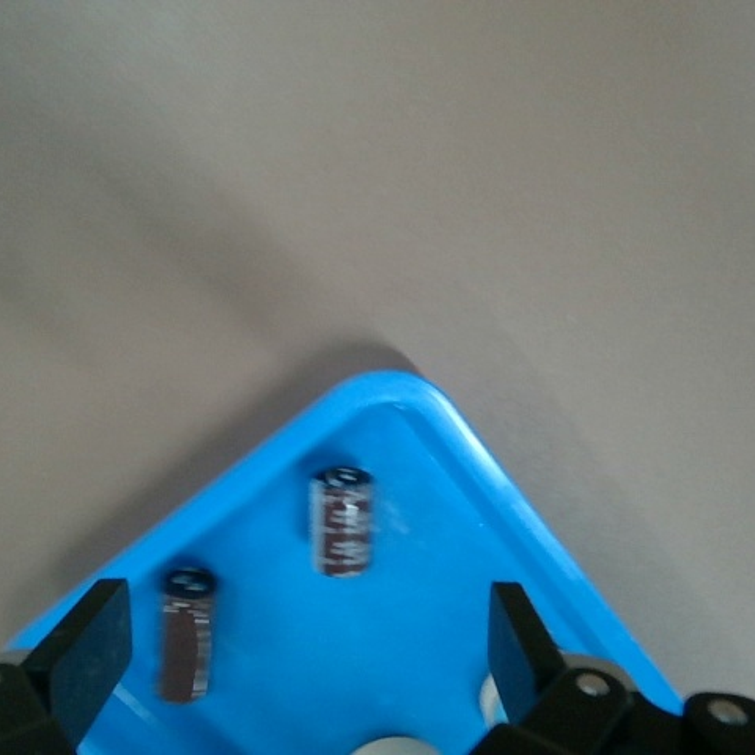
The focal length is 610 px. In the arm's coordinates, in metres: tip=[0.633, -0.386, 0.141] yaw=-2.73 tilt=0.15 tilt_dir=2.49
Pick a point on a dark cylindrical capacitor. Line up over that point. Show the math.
Dark cylindrical capacitor: pixel (340, 491)
Going straight down, the gripper lands at: (305, 447)
Offset right in the picture ~ 0.014 m
Offset up in the picture ~ -0.012 m
Picture right, in the arm's axes = (cos(yaw), sin(yaw)) = (cos(-2.73), sin(-2.73)) = (-0.916, -0.400)
Picture up, in the arm's axes = (-sin(yaw), cos(yaw)) = (0.400, -0.916)
Move = offset right * picture right + offset up * picture up = 0.014 * (-0.916, -0.400) + (-0.012) * (0.400, -0.916) = (-0.018, 0.005) m
New position = tip + move = (0.633, -0.386) + (-0.018, 0.005) = (0.615, -0.381) m
Length of the move = sqrt((-0.018)**2 + 0.005**2) = 0.019 m
Lined up already (within 0.02 m)? 0.019 < 0.02, so yes
